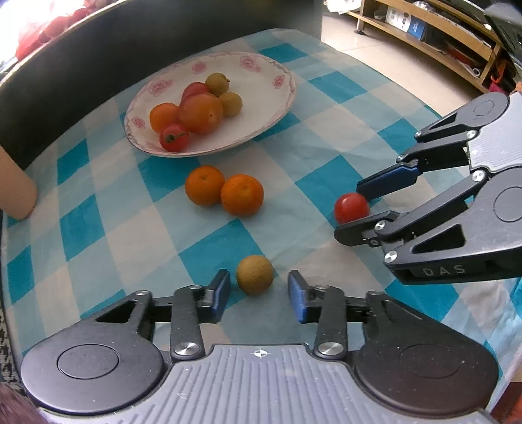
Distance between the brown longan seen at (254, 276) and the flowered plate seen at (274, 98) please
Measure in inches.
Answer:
around 7.4 in
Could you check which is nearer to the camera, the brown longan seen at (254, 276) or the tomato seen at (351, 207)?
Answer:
the brown longan
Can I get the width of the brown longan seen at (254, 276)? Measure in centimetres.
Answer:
around 2.4 cm
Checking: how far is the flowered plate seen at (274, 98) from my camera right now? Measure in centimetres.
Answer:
around 23.5 cm
